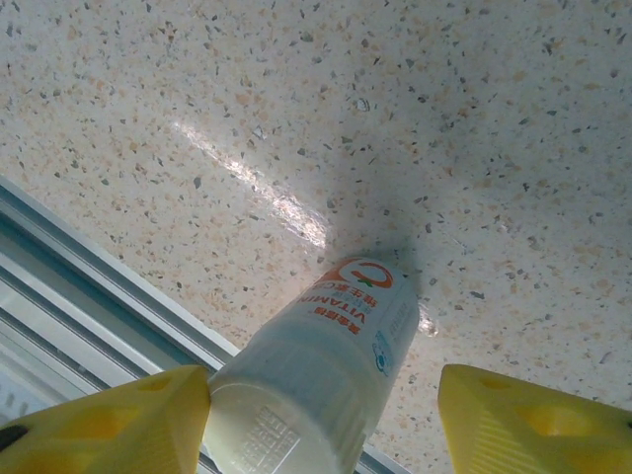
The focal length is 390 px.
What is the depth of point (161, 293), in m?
0.19
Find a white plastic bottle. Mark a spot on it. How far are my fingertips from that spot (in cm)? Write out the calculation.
Where the fingertips would meet: at (323, 384), depth: about 9.3 cm
White plastic bottle: at (299, 399), depth: about 8.7 cm
Ahead = object depth - fingertip depth = 8.7 - 9.3 = -0.6 cm
Right of the fingertips: about -0.5 cm
Down from the fingertips: about 0.1 cm
Distance = sqrt(ahead^2 + right^2 + down^2) = sqrt((-0.6)^2 + (-0.5)^2 + 0.1^2) = 0.8 cm
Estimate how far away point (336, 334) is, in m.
0.11
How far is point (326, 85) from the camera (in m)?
0.14
